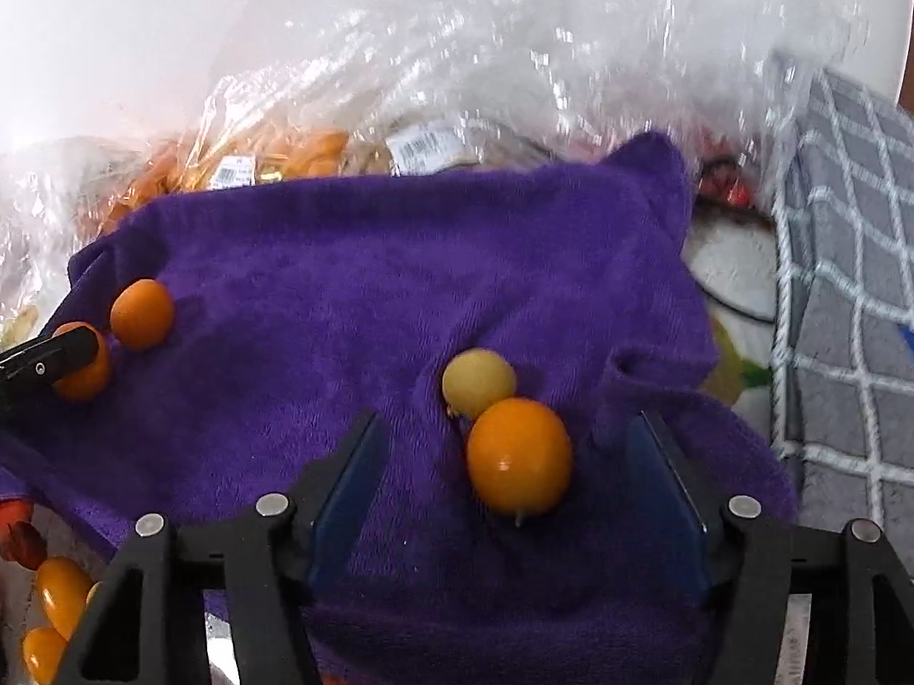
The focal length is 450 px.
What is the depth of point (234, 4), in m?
0.283
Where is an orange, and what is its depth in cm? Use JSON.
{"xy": [517, 445], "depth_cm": 12.1}
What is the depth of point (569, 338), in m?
0.180
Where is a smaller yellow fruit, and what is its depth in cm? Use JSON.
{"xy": [476, 380], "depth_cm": 14.7}
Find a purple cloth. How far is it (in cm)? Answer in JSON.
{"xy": [327, 298], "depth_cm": 20.8}
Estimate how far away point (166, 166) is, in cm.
31.0
